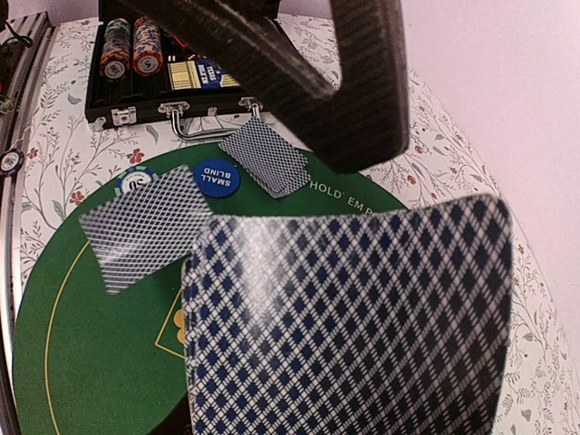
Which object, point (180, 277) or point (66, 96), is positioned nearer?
point (180, 277)

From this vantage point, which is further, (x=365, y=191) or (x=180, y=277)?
(x=365, y=191)

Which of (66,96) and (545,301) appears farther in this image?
(545,301)

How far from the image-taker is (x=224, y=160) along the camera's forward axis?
31.9cm

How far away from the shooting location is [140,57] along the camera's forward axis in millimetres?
316

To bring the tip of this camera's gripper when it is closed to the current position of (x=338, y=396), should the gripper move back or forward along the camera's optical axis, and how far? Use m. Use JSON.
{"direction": "back", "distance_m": 0.042}

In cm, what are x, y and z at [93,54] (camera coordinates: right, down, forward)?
(-25.6, -20.8, 30.4)

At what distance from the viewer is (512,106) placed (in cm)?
42.7

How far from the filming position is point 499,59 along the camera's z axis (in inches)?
16.53

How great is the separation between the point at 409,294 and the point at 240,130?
318 mm

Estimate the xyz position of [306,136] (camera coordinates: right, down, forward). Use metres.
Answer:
(0.003, -0.015, 0.058)

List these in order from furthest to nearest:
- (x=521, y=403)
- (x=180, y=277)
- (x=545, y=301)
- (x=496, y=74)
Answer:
(x=496, y=74) → (x=545, y=301) → (x=521, y=403) → (x=180, y=277)

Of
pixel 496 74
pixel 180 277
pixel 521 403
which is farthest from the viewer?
pixel 496 74

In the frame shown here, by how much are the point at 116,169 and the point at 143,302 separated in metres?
0.140

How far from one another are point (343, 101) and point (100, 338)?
0.834 ft

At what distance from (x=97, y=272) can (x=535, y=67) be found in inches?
26.15

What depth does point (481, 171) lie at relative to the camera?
489 mm

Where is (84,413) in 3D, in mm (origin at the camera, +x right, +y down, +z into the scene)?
(-163, 156, 170)

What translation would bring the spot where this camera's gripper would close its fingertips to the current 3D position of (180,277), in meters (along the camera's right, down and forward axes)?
(-0.098, 0.001, 0.160)

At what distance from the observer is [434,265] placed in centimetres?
4.8

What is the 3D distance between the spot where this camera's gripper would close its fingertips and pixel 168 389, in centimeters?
17.1

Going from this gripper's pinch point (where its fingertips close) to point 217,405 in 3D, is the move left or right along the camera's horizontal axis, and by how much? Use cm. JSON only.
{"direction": "left", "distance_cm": 1.6}

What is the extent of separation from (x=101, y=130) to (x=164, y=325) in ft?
0.742

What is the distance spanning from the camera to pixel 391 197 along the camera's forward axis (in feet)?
1.231

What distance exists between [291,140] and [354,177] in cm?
8.9

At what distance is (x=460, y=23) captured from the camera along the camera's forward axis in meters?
0.464

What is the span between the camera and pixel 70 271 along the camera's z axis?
21.9 cm
